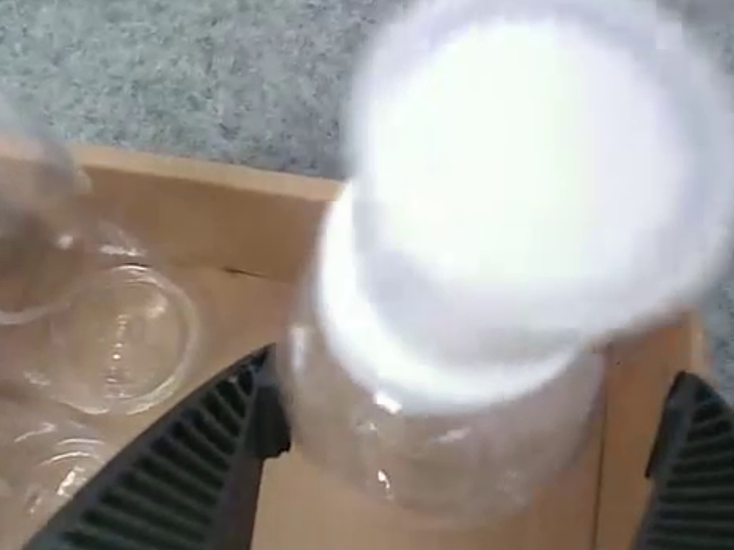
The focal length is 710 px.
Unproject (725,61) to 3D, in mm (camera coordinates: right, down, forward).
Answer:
(124, -74, 246)

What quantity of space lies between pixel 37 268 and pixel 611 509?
0.169 m

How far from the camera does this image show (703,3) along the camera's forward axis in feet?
0.843

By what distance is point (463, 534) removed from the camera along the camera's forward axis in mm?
186

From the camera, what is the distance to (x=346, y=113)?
0.245 metres

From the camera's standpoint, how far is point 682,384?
0.387ft

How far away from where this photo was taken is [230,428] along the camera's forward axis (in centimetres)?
11.1

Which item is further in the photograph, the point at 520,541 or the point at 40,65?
the point at 40,65

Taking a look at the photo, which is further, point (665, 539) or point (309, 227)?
point (309, 227)

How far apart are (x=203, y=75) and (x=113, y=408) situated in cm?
12.3

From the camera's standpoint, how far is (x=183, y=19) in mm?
267

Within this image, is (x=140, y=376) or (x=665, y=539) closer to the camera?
(x=665, y=539)

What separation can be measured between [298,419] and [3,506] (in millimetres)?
113

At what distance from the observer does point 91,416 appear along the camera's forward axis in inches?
7.84

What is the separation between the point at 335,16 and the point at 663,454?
8.20 inches

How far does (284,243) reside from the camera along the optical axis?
18.8 centimetres

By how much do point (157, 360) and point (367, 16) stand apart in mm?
147

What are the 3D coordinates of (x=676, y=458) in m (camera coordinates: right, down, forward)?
(0.043, 0.026, 0.101)

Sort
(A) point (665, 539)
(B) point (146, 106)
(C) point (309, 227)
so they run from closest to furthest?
1. (A) point (665, 539)
2. (C) point (309, 227)
3. (B) point (146, 106)

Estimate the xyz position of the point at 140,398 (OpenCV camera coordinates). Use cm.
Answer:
(-6.3, 3.4, 20.0)

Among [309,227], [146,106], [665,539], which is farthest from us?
[146,106]

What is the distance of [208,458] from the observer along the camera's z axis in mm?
103

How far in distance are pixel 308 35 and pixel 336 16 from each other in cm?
1.4
